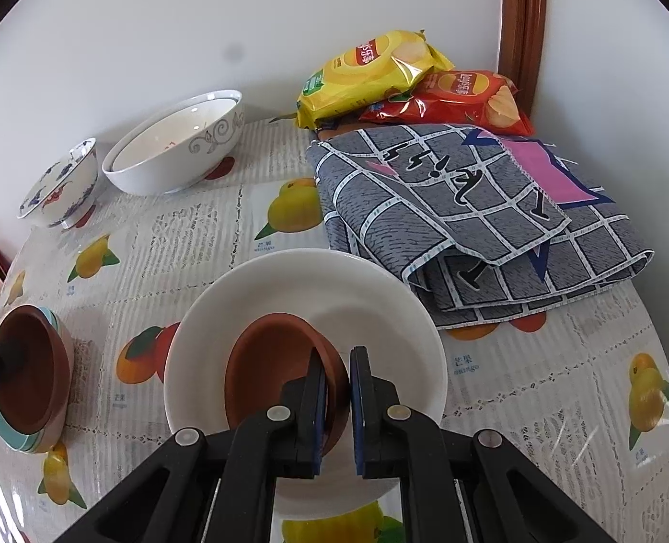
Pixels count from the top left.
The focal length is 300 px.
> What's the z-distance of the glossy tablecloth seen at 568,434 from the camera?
119 millimetres
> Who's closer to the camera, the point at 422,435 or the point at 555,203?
The point at 422,435
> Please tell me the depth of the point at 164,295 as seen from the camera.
217 millimetres
